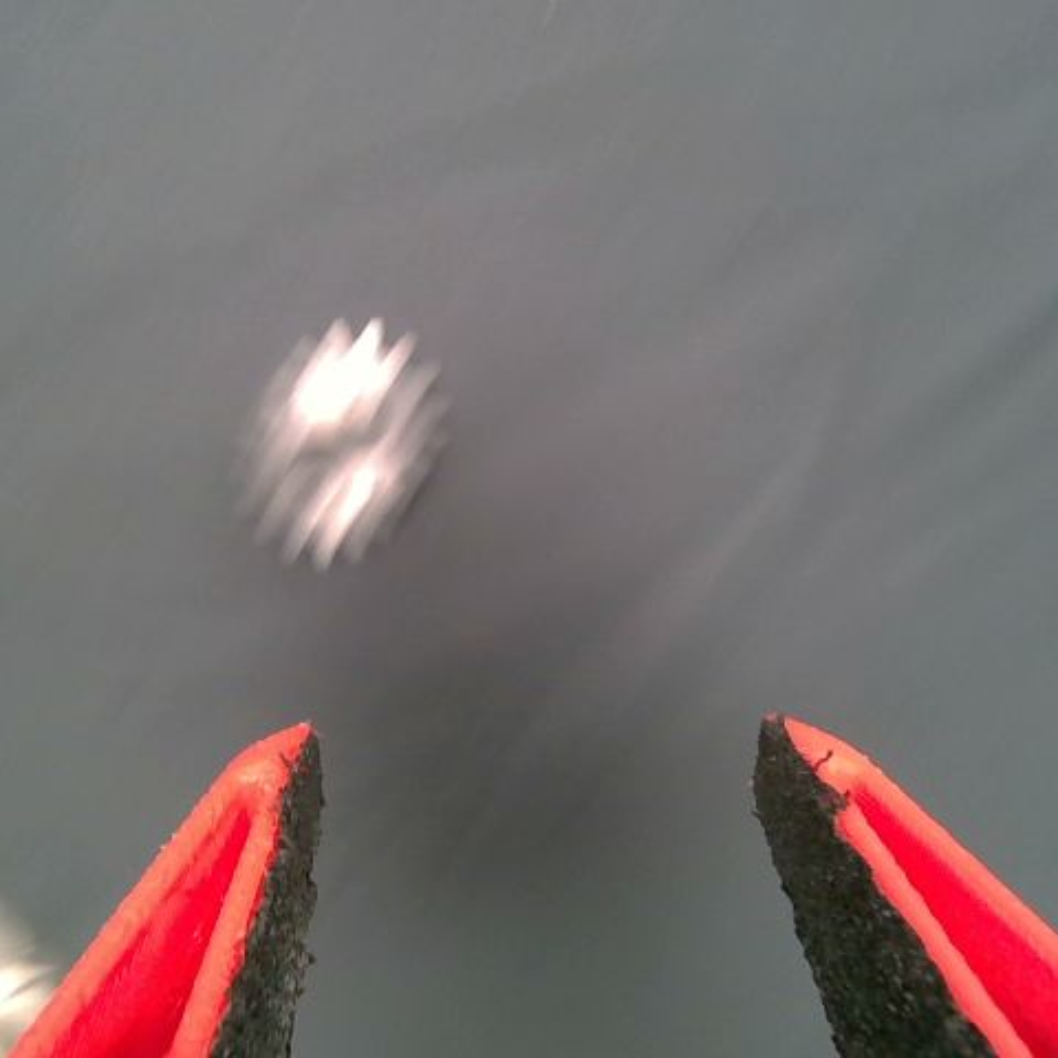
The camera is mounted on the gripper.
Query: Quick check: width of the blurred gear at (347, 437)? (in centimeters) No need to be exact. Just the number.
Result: 5
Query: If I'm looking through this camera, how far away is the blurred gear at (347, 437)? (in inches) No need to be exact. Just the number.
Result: 8
